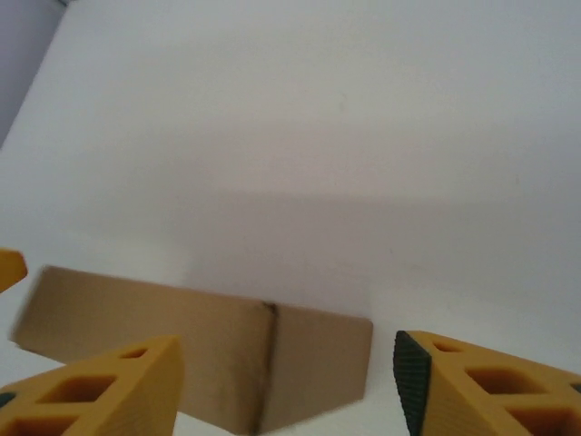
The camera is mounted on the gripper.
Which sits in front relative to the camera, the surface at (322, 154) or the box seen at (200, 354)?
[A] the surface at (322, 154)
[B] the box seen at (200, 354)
[B] the box seen at (200, 354)

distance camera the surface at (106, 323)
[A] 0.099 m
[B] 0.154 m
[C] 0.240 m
[B] 0.154 m

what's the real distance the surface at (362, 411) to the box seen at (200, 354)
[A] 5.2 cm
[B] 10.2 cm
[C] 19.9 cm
[B] 10.2 cm

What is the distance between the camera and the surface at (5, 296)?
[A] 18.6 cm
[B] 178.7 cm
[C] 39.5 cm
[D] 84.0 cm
[C] 39.5 cm

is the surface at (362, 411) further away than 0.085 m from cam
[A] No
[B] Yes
[B] Yes

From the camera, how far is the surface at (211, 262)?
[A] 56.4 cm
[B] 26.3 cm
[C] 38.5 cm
[B] 26.3 cm

